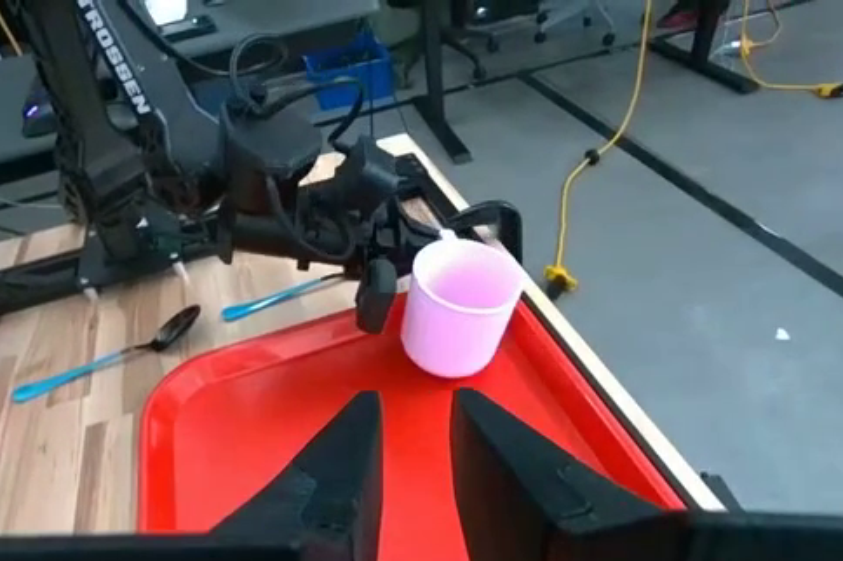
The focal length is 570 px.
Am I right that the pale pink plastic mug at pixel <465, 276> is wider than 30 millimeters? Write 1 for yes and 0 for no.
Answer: 1
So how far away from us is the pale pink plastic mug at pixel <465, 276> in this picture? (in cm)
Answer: 48.2 centimeters
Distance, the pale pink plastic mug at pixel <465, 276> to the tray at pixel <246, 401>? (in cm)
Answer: 22.4 centimeters
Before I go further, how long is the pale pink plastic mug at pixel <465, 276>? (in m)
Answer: 0.116 meters
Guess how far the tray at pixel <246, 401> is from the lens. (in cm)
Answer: 51.1 centimeters
